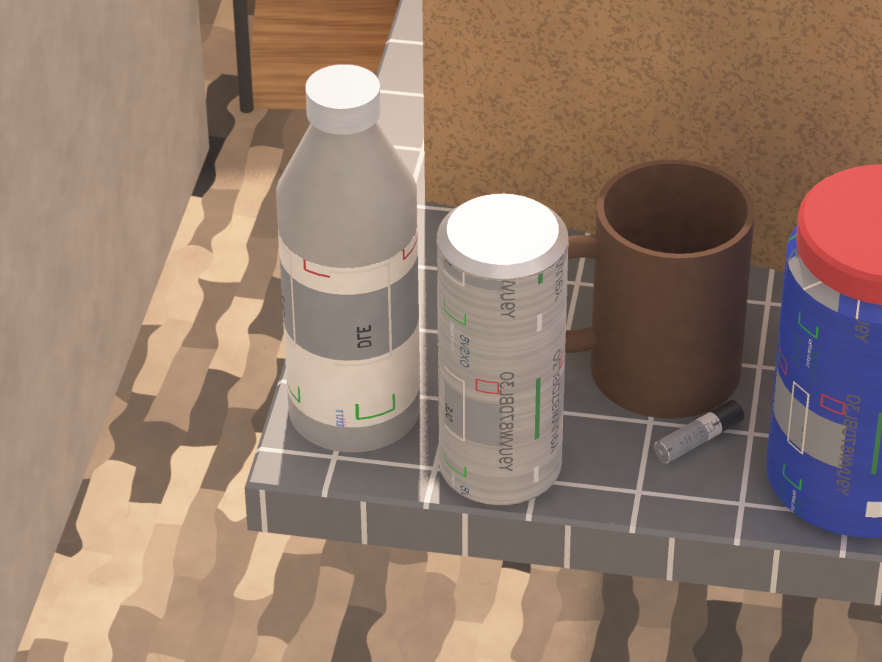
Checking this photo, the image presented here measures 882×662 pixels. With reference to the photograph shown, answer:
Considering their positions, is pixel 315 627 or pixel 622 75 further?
pixel 315 627

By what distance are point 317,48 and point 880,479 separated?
160.3 centimetres

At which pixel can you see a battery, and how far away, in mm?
(699, 431), 1224 mm

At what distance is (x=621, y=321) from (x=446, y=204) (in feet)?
0.552

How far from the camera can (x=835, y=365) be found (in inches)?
44.29

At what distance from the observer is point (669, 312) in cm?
120.4

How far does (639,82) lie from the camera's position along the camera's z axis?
1275 millimetres

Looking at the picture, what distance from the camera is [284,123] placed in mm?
2617

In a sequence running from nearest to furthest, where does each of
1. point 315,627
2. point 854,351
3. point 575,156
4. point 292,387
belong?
1. point 854,351
2. point 292,387
3. point 575,156
4. point 315,627

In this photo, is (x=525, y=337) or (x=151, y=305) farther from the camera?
(x=151, y=305)

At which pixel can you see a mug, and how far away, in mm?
(667, 301), 1199 mm

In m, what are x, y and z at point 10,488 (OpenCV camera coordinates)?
(-0.315, 0.115, 2.059)

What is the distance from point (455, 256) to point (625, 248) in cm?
10.0

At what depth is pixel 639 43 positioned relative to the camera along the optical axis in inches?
49.66

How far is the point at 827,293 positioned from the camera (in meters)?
1.111

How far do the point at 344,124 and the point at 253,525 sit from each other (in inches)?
7.90

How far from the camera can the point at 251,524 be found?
4.036 feet

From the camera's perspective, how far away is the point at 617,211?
1.236 meters

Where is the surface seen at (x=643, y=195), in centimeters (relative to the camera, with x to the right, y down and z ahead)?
(8.9, -6.0, 124.1)
